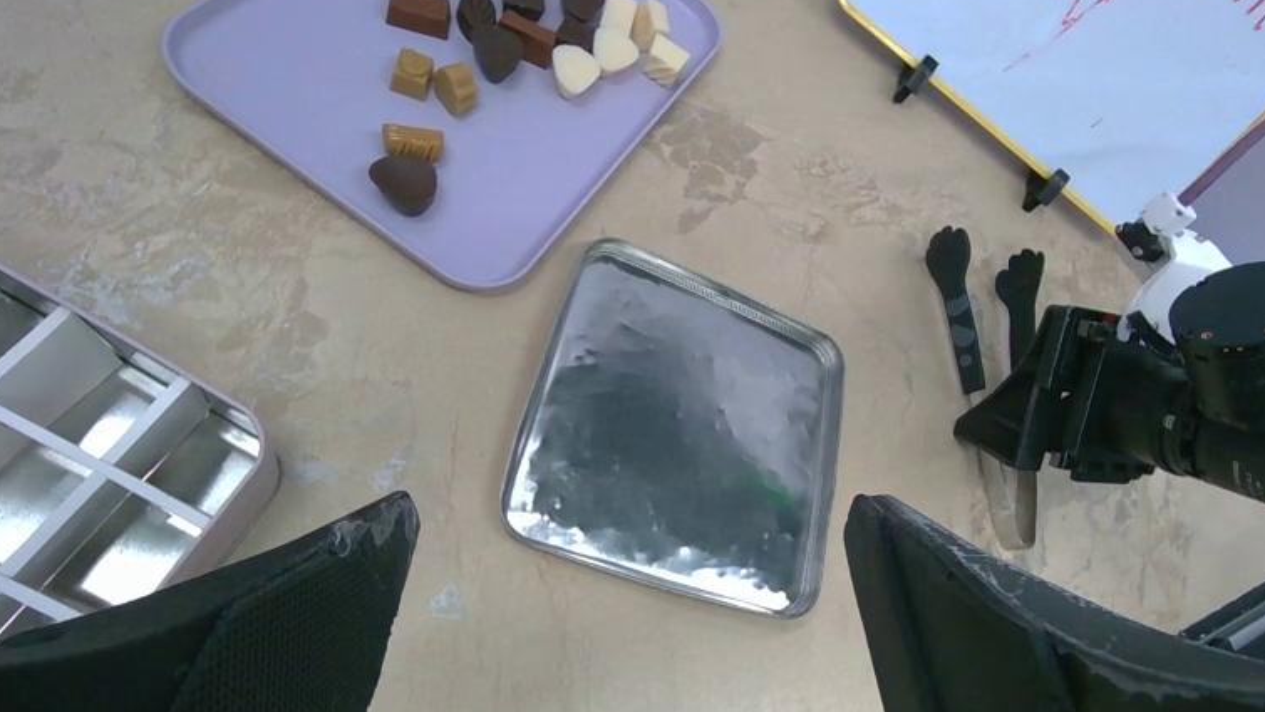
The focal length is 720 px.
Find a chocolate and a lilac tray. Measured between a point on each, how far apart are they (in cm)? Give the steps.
Chocolate: pixel (404, 175), depth ≈ 37.9 cm
Lilac tray: pixel (280, 49), depth ≈ 39.7 cm
Gap in the image plane ≈ 10.8 cm
Depth gap = 39.7 - 37.9 = 1.8 cm
Distance = √(gap in the image plane² + depth gap²) = √(10.8² + 1.8²) = 10.9 cm
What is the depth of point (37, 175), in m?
0.332
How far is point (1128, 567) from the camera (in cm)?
53.6
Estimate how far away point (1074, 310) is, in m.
0.419
